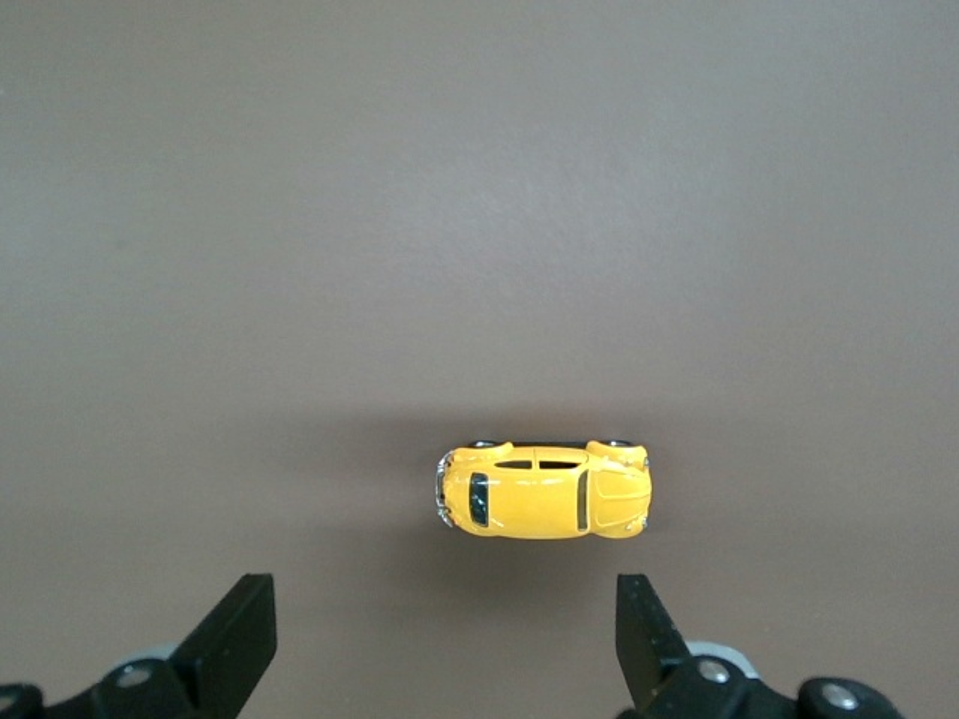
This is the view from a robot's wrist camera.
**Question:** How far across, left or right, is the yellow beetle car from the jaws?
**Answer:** Right: 2.8 centimetres

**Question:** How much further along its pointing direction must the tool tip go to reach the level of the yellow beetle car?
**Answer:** 11.5 centimetres

